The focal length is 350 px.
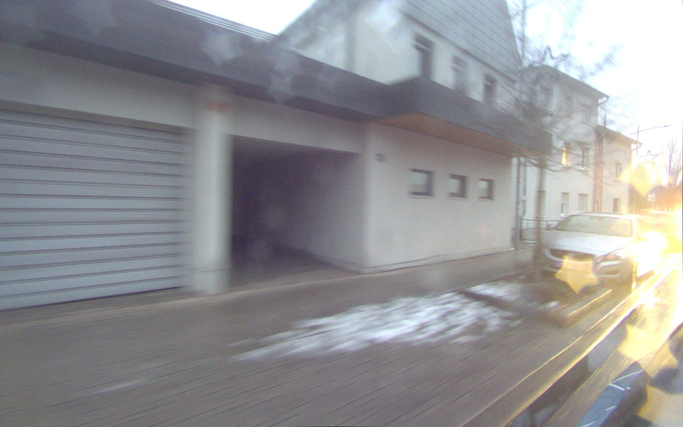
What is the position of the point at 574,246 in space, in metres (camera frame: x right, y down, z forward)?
(4.76, 0.71, 7.08)

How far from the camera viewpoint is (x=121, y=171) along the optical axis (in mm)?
4917

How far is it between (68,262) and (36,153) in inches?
53.8

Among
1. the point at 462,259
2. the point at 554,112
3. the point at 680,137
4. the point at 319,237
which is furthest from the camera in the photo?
the point at 680,137

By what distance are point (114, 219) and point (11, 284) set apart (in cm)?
129

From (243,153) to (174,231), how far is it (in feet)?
16.1

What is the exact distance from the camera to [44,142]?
4389 mm

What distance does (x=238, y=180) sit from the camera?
1328 cm

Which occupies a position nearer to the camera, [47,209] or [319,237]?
[47,209]

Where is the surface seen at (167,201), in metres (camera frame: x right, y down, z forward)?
(-2.56, -0.11, 5.33)

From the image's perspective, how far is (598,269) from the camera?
6818 millimetres

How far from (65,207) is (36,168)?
1.78ft

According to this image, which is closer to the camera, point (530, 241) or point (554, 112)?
point (554, 112)

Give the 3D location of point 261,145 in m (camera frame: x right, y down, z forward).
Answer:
(-1.77, -1.46, 8.33)

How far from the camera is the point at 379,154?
7.42m

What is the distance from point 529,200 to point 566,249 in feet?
37.5

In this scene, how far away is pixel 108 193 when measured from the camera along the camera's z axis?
4850mm

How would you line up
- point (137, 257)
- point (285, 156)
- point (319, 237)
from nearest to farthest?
point (137, 257)
point (319, 237)
point (285, 156)

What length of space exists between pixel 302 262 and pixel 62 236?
184 inches

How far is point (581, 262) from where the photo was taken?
697cm

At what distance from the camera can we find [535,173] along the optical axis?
1771 centimetres

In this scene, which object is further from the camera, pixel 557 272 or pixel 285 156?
pixel 285 156

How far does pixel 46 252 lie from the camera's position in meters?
4.43
